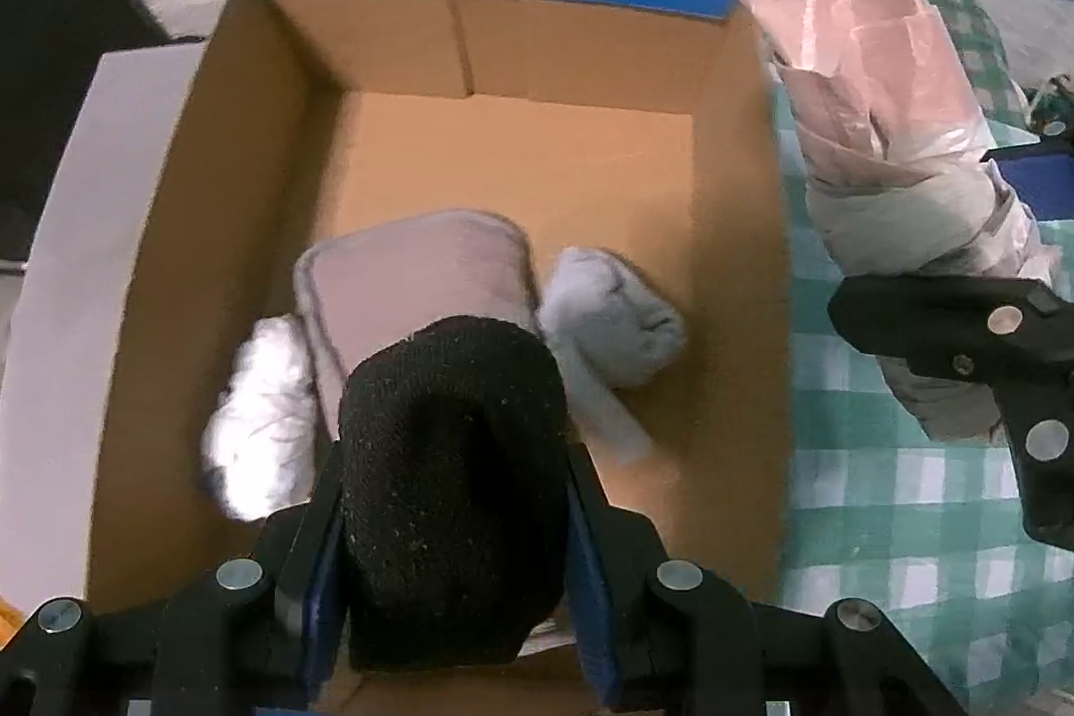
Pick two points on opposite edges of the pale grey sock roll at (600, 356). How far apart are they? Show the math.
Actual size ≈ 6.8 cm
Edge pixels: (579, 418), (632, 264)
Apparent size = sqrt((632 - 579)^2 + (418 - 264)^2) = 163 px
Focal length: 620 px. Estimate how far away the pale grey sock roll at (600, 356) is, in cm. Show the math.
Distance from the camera = focal length * actual size / apparent size = 620 * 6.8 / 163 = 25.9 cm
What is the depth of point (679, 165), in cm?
30.0
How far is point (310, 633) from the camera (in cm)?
6.8
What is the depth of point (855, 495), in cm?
24.7
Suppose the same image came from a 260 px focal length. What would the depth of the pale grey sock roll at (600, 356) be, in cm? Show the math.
Distance from the camera = focal length * actual size / apparent size = 260 * 6.8 / 163 = 10.8 cm
